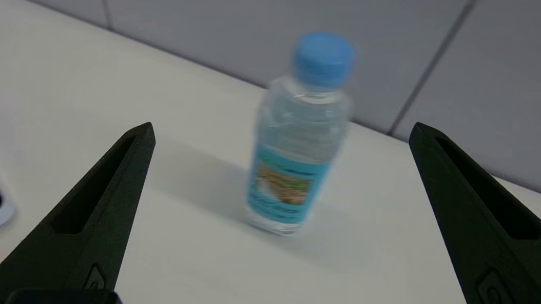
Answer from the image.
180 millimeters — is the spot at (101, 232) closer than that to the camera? yes
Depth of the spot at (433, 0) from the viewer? about 293 millimeters
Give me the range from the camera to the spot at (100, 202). about 83 millimeters
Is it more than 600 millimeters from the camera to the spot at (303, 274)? no
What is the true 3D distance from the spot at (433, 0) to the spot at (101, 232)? about 319 millimeters
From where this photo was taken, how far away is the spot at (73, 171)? about 309 millimeters
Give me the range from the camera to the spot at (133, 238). about 276 millimeters
